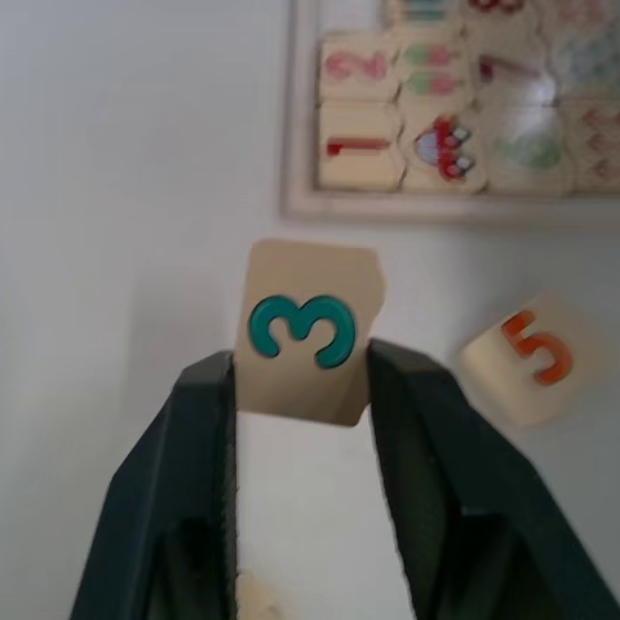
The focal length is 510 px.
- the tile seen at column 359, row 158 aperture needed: 1.0 inches
